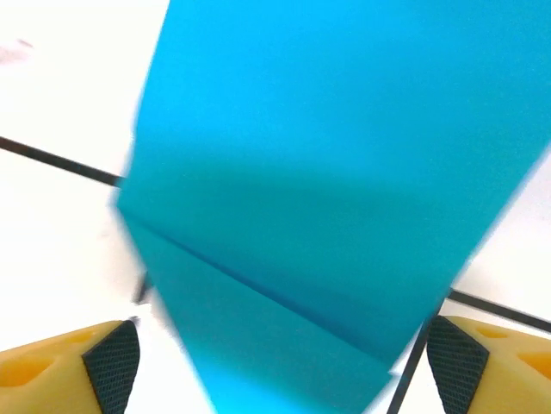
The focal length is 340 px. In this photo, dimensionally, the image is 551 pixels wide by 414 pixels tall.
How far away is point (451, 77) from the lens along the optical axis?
0.107 metres

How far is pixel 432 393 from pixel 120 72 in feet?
0.515

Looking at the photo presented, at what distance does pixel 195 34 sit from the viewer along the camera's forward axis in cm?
11.0

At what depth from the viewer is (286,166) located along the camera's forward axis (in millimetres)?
113

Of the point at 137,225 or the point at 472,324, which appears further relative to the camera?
the point at 137,225

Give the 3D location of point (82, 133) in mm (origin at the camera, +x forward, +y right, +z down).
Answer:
(115, -66, -26)

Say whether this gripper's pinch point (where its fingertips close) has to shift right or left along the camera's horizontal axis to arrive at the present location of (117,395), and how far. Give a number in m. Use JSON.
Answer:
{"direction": "left", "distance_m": 0.041}

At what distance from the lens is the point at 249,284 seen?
0.117 meters

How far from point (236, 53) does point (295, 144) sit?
0.035 meters

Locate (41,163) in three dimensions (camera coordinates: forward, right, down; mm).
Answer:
(116, -81, -16)

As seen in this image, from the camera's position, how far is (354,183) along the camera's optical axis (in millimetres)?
112

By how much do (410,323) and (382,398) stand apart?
0.101 feet

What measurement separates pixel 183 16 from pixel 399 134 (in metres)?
0.079

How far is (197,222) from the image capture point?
11.6cm

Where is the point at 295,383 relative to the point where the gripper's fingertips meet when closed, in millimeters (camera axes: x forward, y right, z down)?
(25, 5, 26)

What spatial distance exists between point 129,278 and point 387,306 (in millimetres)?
91

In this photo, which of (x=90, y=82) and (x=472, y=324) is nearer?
(x=472, y=324)

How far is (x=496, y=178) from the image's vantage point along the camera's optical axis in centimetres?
11.1

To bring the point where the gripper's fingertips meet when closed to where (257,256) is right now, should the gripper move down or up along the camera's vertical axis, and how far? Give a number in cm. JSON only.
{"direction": "up", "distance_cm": 1.9}

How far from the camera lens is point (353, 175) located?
11.2 cm

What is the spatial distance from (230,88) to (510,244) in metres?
0.109

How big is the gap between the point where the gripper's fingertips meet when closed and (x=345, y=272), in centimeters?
3.4

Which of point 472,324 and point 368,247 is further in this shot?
point 368,247

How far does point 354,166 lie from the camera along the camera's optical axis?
112 millimetres

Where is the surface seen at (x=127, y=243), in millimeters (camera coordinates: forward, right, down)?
(119, -52, 12)
